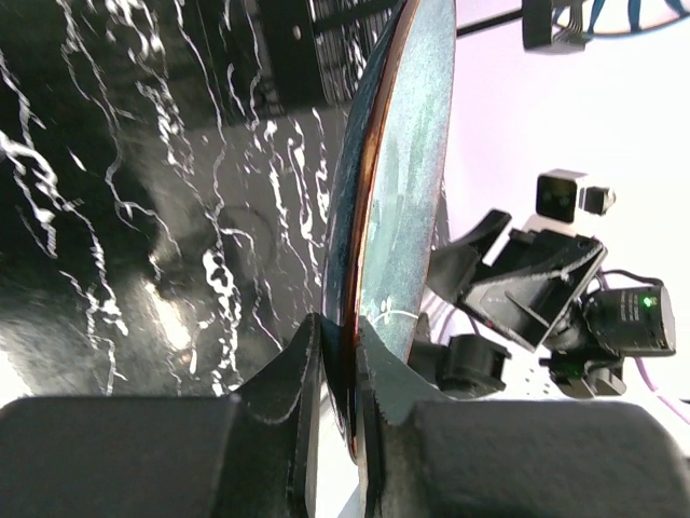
Input: farther from camera: the spot at (508, 358) or the spot at (175, 392)?
Output: spot at (508, 358)
Input: From the viewpoint of this shot, is the spot at (442, 264) under 20 cm away? (Y/N)
Output: N.
Input: Estimate, in the real 3D scene, the distance from the spot at (508, 358) to the spot at (175, 392). [centimeters] Just the number.
Output: 42.9
Input: Relative to the camera, is the spot at (140, 84) farther off than the spot at (480, 273)? (Y/N)
Output: N.
